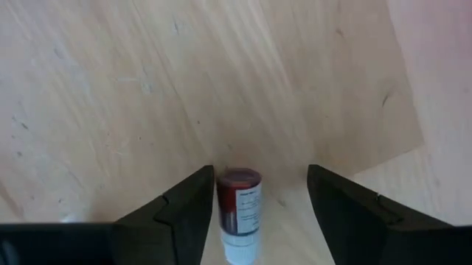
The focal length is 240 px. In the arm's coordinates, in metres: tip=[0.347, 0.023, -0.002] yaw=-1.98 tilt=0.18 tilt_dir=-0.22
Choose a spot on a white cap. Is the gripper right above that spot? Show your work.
White cap: at (241, 246)
Spot straight below the gripper: (260, 175)
Offset right in the picture ≈ -0.009 m
Offset up in the picture ≈ -0.030 m
Picture right, in the arm's axes = (cos(yaw), sin(yaw)) = (cos(-1.98), sin(-1.98)) = (-0.398, -0.917)
Picture up, in the arm's axes = (-sin(yaw), cos(yaw)) = (0.917, -0.398)
Move = offset right * picture right + offset up * picture up = -0.009 * (-0.398, -0.917) + (-0.030) * (0.917, -0.398) = (-0.024, 0.020) m
New position = tip + move = (0.347, 0.023) + (-0.024, 0.020) = (0.323, 0.043) m
Length of the move = sqrt((-0.024)^2 + 0.020^2) = 0.031 m
Lined up (within 0.02 m)? 0.031 >= 0.02, so no
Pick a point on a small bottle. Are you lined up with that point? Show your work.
Small bottle: at (238, 184)
Spot straight below the gripper: (260, 175)
Offset right in the picture ≈ -0.009 m
Offset up in the picture ≈ -0.001 m
Picture right, in the arm's axes = (cos(yaw), sin(yaw)) = (cos(-1.98), sin(-1.98)) = (-0.398, -0.917)
Picture up, in the arm's axes = (-sin(yaw), cos(yaw)) = (0.917, -0.398)
Move = offset right * picture right + offset up * picture up = -0.009 * (-0.398, -0.917) + (-0.001) * (0.917, -0.398) = (0.003, 0.009) m
New position = tip + move = (0.347, 0.023) + (0.003, 0.009) = (0.350, 0.032) m
Length of the move = sqrt(0.003^2 + 0.009^2) = 0.009 m
Lined up (within 0.02 m)? 0.009 < 0.02, so yes
